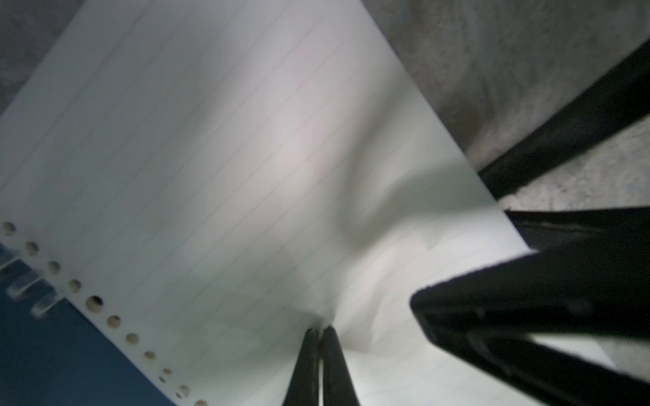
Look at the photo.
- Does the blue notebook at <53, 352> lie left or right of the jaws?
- Going by the photo, left.
